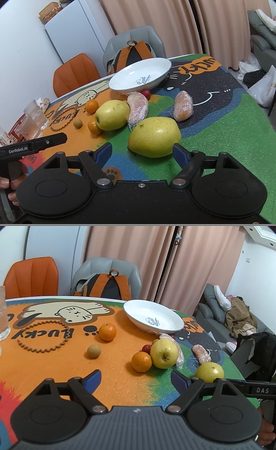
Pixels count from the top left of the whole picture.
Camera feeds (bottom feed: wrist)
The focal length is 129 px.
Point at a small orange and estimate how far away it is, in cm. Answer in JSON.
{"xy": [142, 361], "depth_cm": 23.1}
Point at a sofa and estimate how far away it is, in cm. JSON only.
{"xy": [212, 325], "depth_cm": 165.6}
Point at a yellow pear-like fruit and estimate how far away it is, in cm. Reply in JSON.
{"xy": [164, 353], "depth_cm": 22.9}
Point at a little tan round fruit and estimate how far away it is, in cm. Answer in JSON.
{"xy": [94, 350], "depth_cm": 23.8}
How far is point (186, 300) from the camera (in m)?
1.837
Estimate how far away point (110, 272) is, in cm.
71.3
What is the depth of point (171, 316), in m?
0.451
